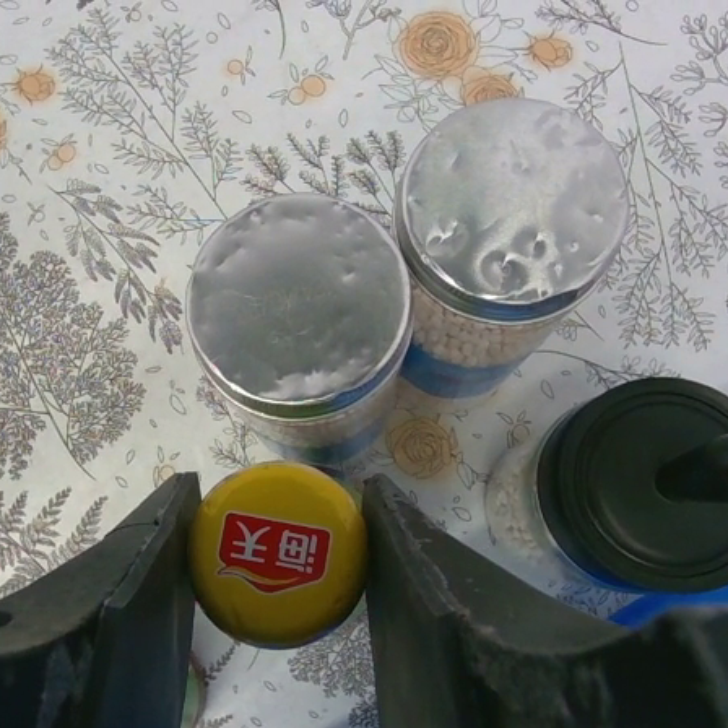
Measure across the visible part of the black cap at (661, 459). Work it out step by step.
Physical size ~ 5.9 cm
Opposite edges: (661, 379), (661, 590)
Size in the image = 590 - 379 = 211 px
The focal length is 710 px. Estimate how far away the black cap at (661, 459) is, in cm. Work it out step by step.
Depth = focal length * physical size / size in the image = 710 * 5.9 / 211 = 19.9 cm
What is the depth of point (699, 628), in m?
0.033
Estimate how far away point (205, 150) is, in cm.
35.2
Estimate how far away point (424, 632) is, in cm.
7.5
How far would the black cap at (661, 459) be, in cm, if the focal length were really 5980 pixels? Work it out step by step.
Depth = focal length * physical size / size in the image = 5980 * 5.9 / 211 = 167.2 cm
